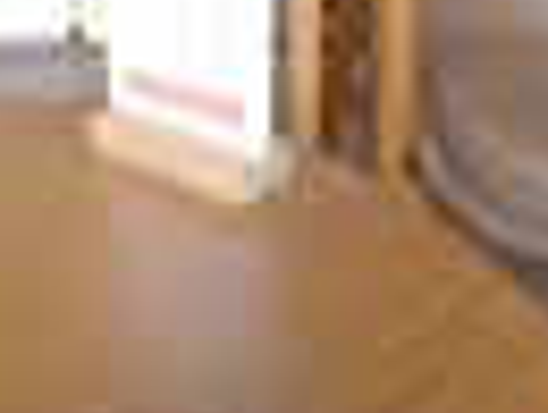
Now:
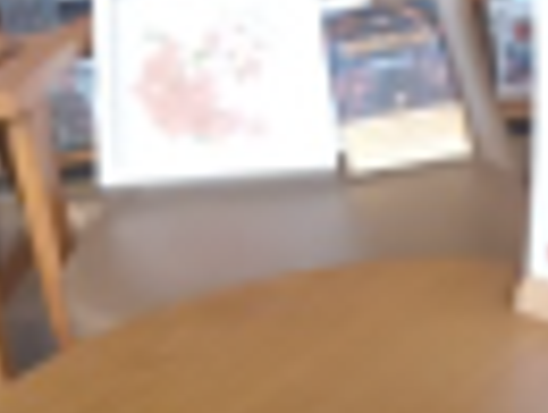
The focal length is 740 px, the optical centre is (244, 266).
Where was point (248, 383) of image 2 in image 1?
out of view
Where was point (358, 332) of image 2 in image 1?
out of view
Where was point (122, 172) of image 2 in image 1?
out of view
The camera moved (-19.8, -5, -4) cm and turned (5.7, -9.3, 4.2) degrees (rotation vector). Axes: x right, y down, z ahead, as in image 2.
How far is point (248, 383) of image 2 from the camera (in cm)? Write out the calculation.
In image 1: out of view, so can't triangulate
Depth by eye ≈ 44.0 cm
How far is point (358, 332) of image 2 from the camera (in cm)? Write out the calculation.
In image 1: out of view, so can't triangulate
Depth by eye ≈ 46.7 cm
